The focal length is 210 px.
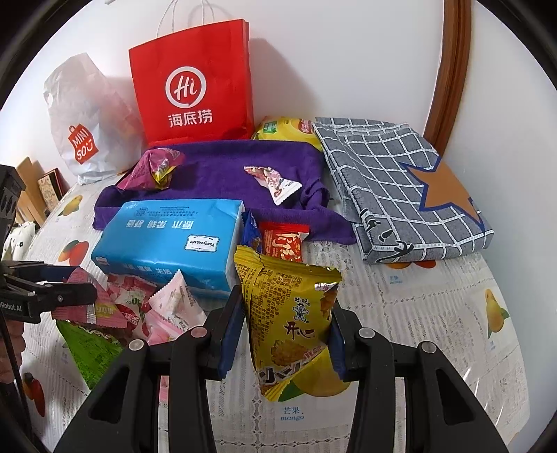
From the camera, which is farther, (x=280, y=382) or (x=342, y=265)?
(x=342, y=265)

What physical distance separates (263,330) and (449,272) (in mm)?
257

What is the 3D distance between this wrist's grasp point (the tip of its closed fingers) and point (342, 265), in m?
0.113

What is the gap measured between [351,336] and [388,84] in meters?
0.544

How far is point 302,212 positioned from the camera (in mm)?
228

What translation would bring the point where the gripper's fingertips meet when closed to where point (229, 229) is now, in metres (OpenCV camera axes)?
(-0.047, -0.043, 0.048)

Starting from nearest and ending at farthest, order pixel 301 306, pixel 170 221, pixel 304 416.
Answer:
pixel 301 306
pixel 304 416
pixel 170 221

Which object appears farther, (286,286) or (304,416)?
(304,416)

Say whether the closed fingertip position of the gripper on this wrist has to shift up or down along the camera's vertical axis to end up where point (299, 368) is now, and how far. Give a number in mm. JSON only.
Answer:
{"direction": "down", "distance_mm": 30}

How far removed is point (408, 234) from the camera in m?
0.213

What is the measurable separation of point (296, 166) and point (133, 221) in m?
0.262

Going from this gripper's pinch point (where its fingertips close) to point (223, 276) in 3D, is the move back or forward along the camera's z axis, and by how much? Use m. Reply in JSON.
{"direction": "forward", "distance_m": 0.025}

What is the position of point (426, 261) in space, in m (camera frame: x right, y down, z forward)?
(0.182, 0.030, 0.227)

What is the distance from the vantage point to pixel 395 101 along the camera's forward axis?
1.303 feet

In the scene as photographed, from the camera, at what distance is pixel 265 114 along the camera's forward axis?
1.440ft

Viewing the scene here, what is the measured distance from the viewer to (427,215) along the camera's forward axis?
262 millimetres

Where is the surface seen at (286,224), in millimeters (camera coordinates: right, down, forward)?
(4, -14, 233)

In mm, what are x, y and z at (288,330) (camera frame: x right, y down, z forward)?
(2, 40, 87)

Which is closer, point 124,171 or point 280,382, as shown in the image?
point 280,382

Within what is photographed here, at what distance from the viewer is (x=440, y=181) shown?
301mm

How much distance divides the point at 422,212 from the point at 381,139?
0.198 metres

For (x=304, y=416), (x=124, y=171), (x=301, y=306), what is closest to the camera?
(x=301, y=306)

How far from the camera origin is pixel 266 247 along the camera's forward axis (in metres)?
0.212

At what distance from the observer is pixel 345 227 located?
246 millimetres

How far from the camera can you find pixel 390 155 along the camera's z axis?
0.355 m

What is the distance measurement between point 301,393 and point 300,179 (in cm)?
27.1

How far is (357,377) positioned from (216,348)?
0.053 m
